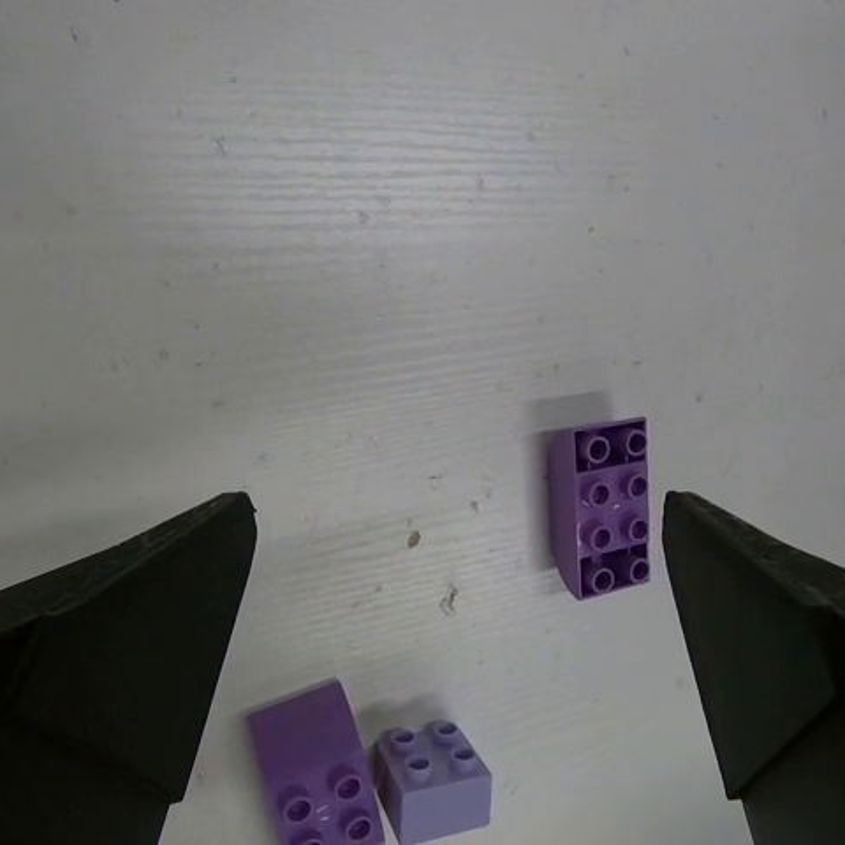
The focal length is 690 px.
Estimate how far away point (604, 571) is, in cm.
24.5
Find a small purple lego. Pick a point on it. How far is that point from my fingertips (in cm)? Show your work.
Where the fingertips would meet: pixel (453, 507), depth ≈ 14.9 cm
Small purple lego: pixel (433, 782), depth ≈ 22.1 cm
Ahead = object depth - fingertip depth = 22.1 - 14.9 = 7.2 cm
Right of the fingertips ≈ -0.9 cm
Down from the fingertips ≈ 9.7 cm
Straight-line distance = √(ahead² + right² + down²) = √(7.2² + (-0.9)² + 9.7²) = 12.1 cm
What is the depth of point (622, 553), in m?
0.252
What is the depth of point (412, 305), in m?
0.225
